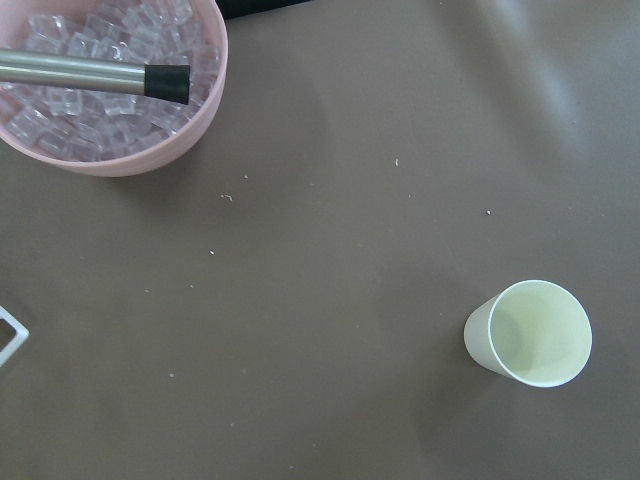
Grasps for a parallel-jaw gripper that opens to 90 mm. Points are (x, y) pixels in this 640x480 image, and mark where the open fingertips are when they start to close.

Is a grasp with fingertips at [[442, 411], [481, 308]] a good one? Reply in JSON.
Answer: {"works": false, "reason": "finger_hits_object"}

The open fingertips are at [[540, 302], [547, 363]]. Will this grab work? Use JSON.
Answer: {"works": false, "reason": "too_narrow"}

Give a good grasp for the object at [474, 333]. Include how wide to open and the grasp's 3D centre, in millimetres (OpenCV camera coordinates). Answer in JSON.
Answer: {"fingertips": [[512, 277], [535, 394]], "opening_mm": 90, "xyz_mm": [159, 71, 362]}

